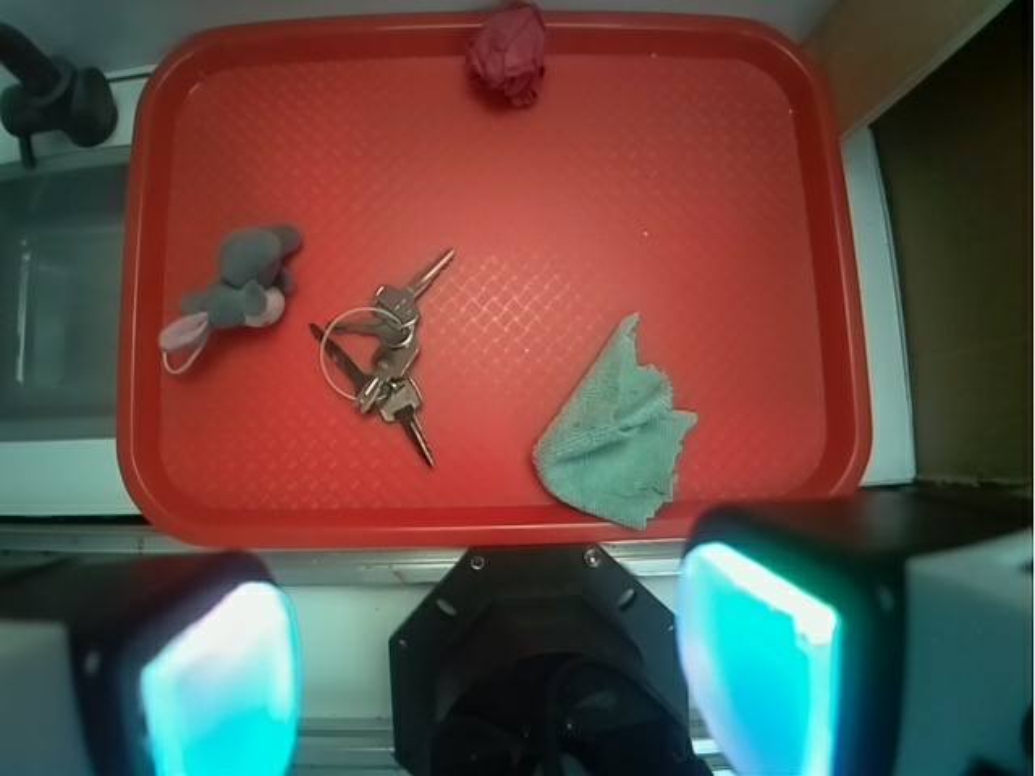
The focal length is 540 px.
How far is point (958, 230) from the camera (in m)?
0.261
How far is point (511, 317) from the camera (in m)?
0.292
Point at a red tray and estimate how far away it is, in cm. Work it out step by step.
Location: (712, 193)
Endpoints: (123, 284), (855, 276)
Span in the image = √((855 - 123)² + (284 - 276)²) = 732 px
True span ≈ 40.1 cm
Distance = focal length × true span / span in the image = 540 × 40.1 / 732 = 29.6 cm
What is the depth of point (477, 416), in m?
0.286
